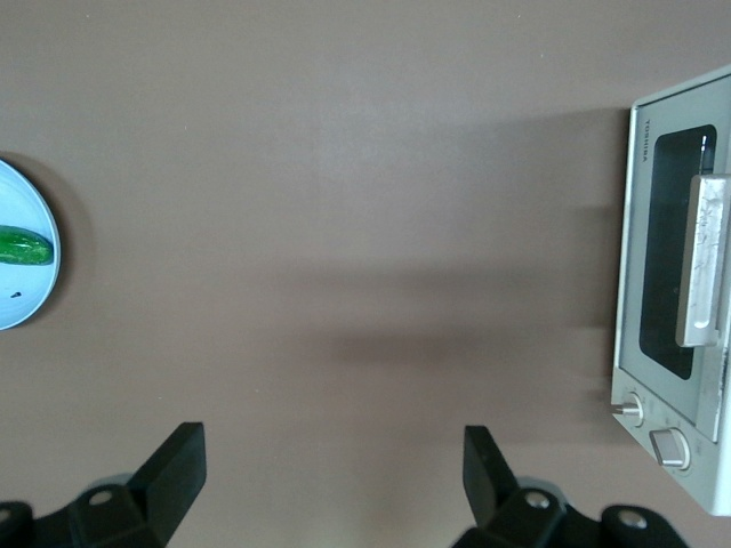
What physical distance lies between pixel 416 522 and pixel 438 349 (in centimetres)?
25.2

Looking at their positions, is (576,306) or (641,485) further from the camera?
(641,485)

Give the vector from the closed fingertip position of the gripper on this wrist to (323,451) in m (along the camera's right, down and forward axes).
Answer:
(-0.053, 0.184, 0.434)

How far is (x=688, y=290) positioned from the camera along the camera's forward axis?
33.6 cm

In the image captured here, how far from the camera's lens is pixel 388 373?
56.5 cm

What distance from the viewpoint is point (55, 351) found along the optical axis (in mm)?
577

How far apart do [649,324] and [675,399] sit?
0.079 metres

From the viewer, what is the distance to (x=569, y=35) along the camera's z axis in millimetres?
486

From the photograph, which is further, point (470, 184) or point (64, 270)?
point (64, 270)

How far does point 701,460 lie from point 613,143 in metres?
0.337

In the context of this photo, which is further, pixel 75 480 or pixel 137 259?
pixel 75 480

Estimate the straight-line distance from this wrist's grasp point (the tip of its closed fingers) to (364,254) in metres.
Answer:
0.392

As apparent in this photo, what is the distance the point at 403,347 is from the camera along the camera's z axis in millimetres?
558

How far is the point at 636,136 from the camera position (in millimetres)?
466

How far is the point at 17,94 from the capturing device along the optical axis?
52.0 cm

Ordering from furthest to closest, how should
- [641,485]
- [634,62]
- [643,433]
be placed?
[641,485] → [634,62] → [643,433]

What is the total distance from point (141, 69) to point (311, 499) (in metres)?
0.589

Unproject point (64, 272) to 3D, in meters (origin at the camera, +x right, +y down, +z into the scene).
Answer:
(-0.391, -0.003, 0.557)

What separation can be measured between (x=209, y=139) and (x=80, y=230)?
0.203 metres

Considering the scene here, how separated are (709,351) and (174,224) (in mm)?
566

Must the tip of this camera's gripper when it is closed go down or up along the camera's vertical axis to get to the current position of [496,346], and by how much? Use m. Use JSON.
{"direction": "down", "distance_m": 0.037}

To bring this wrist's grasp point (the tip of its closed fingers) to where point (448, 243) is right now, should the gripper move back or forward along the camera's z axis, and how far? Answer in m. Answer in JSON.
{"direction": "forward", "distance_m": 0.377}

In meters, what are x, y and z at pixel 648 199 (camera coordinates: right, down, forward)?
(0.286, -0.078, 0.449)

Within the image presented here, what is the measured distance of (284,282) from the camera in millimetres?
549

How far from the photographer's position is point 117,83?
51.4 centimetres

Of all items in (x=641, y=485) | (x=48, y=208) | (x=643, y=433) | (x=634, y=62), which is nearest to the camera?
(x=643, y=433)

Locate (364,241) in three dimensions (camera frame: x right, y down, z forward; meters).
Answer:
(-0.007, -0.040, 0.536)
